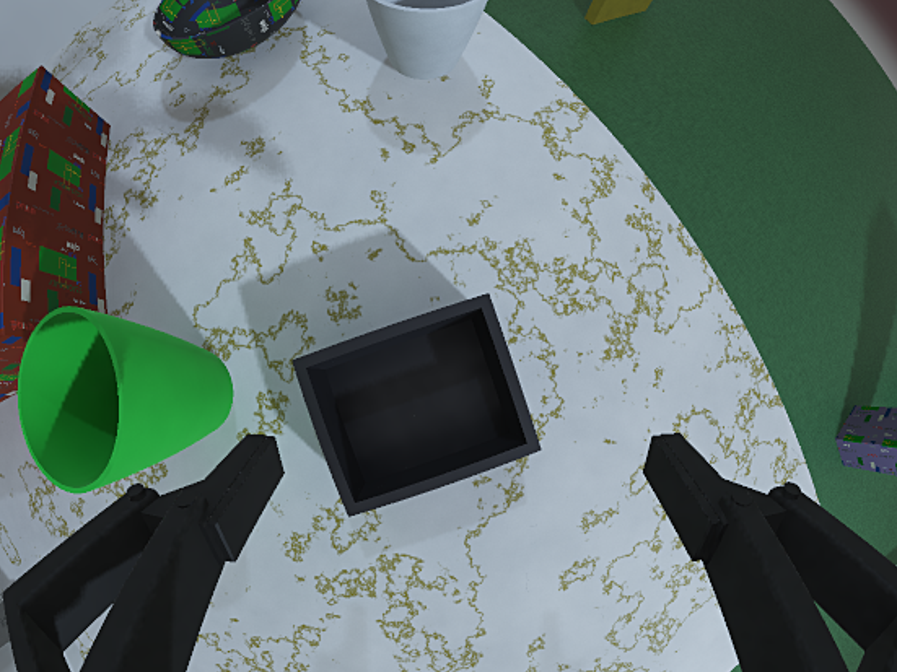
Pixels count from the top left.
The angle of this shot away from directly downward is 7 deg.
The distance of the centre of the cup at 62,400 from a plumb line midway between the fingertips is 6 in.
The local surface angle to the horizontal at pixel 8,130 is 0 deg.
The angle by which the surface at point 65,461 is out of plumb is 1 deg.
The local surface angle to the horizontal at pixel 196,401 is 85 deg.
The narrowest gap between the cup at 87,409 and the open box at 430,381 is 2 in.
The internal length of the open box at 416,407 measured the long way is 3 in.
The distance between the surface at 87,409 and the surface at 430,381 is 7 in.
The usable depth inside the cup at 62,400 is 4 in.
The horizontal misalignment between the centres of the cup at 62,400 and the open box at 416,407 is 5 in.
